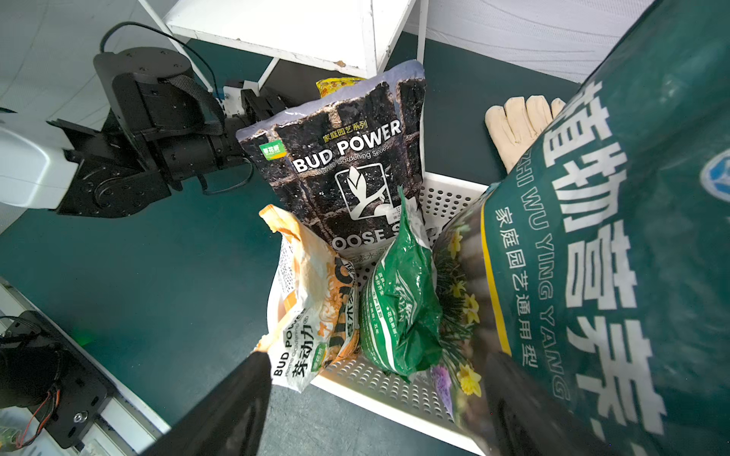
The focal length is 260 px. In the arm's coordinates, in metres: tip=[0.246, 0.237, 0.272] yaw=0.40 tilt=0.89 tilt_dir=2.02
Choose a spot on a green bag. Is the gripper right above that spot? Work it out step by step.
Green bag: at (399, 303)
Spot straight below the gripper: (383, 357)
Gap right in the image ≈ 0.013 m
Gap up in the image ≈ 0.034 m
Image right, in the arm's axes = (cos(yaw), sin(yaw)) = (cos(0.40), sin(0.40)) = (0.921, 0.389)
Image up, in the arm's axes = (-sin(yaw), cos(yaw)) = (-0.389, 0.921)
Move = gap right × image right + gap up × image up = 0.013 × (0.921, 0.389) + 0.034 × (-0.389, 0.921) = (-0.001, 0.036) m
New position = tip + move = (0.246, 0.237) + (-0.001, 0.036) = (0.245, 0.273) m
Distance to move = √((-0.001)² + 0.036²) = 0.036 m
Lined up (within 0.02 m)? 0.036 ≥ 0.02, so no
